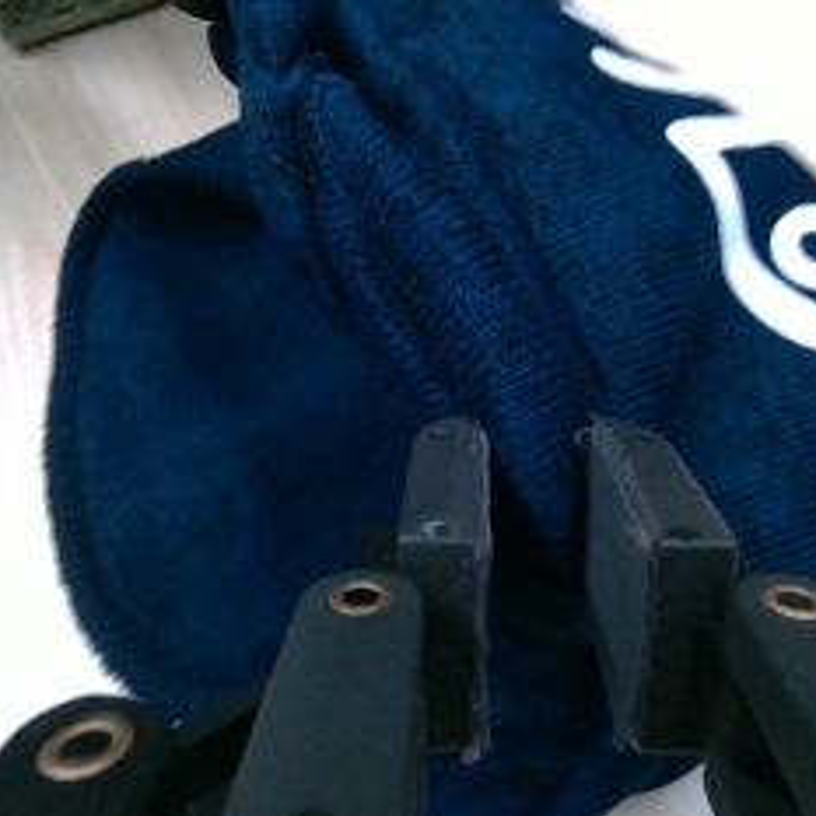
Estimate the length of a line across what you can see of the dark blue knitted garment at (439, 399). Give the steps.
Physical size ≈ 17.7 cm
Edges: (81, 622), (807, 171)
Size in pixels = √((807 − 81)² + (622 − 171)²) = 855 px
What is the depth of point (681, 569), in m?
0.07
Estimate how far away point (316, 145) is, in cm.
11.8
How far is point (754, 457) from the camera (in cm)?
12.8
